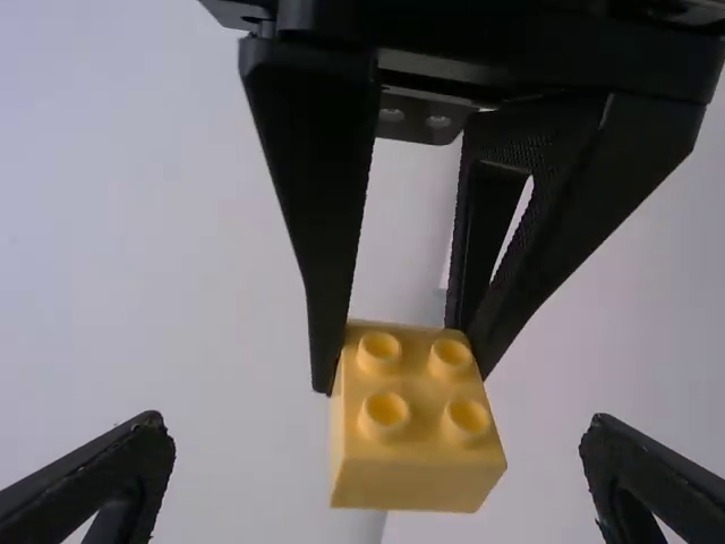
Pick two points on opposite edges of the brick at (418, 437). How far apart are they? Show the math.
Actual span ≈ 3.7 cm
Edge pixels: (416, 510), (422, 328)
Span in pixels = √((422 − 416)² + (510 − 328)²) = 182 px
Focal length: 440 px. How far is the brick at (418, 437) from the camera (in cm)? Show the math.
Distance = focal length × actual span / span in pixels = 440 × 3.7 / 182 = 8.9 cm
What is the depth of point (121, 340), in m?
0.42
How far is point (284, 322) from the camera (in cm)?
43.4
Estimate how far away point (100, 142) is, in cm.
41.3
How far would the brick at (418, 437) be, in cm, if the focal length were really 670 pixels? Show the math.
Distance = focal length × actual span / span in pixels = 670 × 3.7 / 182 = 13.6 cm
